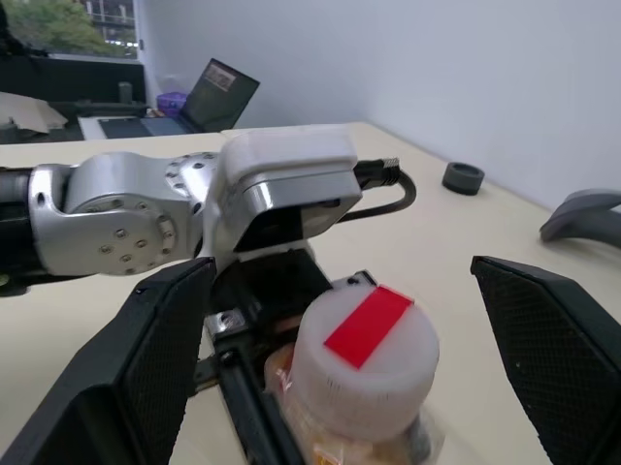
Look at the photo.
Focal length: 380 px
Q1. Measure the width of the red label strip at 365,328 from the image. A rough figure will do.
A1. 1 cm

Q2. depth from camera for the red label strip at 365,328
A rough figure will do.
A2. 11 cm

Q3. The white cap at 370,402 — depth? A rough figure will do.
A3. 10 cm

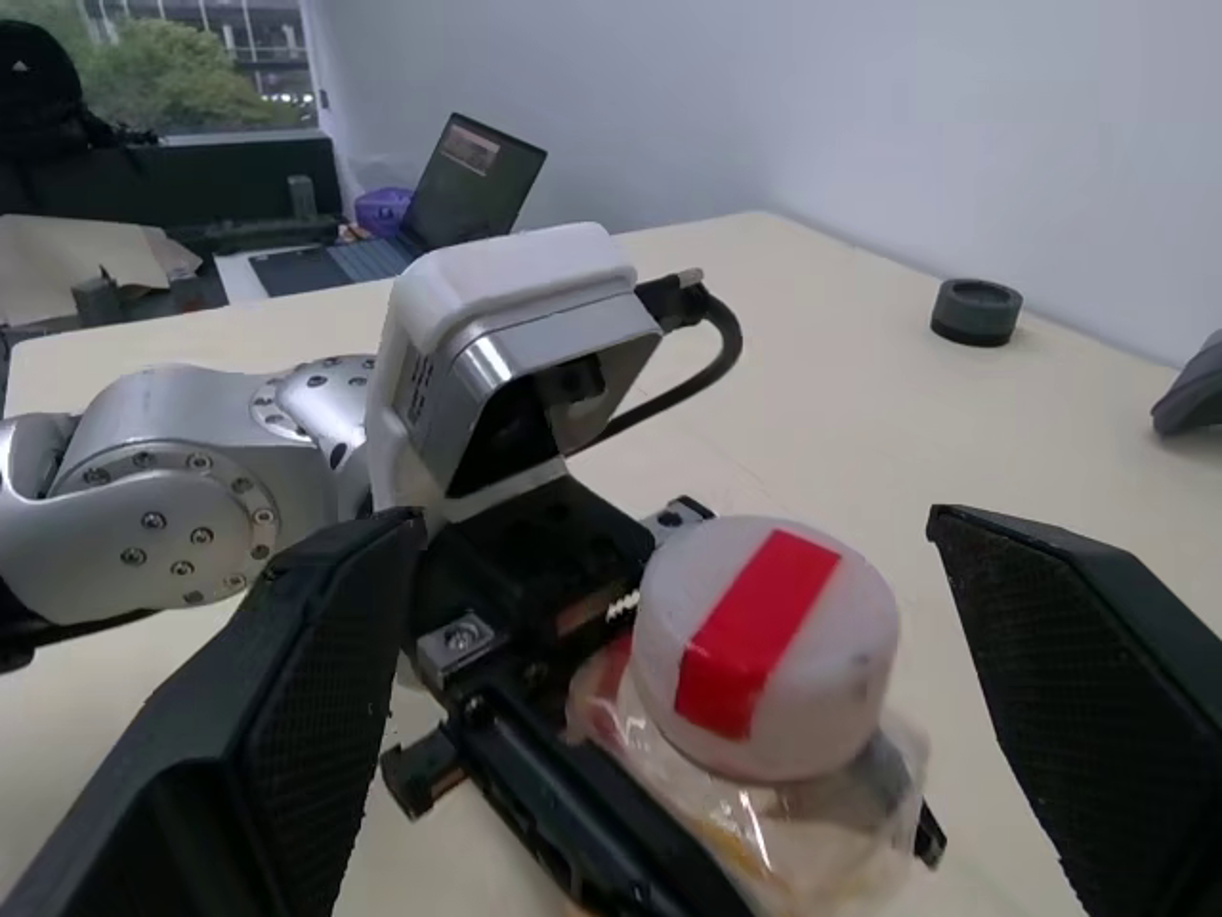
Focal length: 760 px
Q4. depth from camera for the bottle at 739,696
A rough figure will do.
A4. 10 cm

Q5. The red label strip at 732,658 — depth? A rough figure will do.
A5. 10 cm

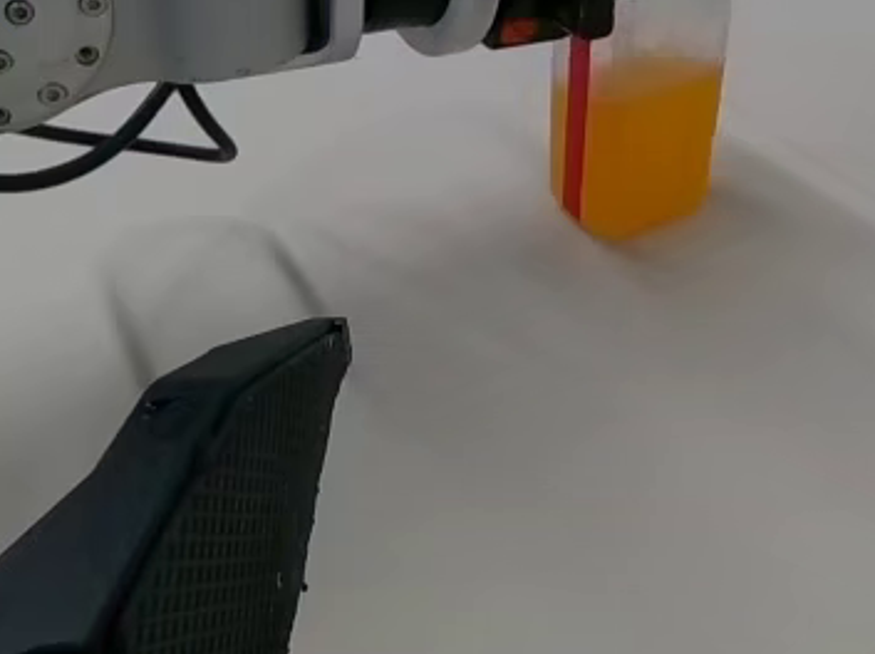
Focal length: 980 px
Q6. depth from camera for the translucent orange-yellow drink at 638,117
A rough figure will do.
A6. 35 cm

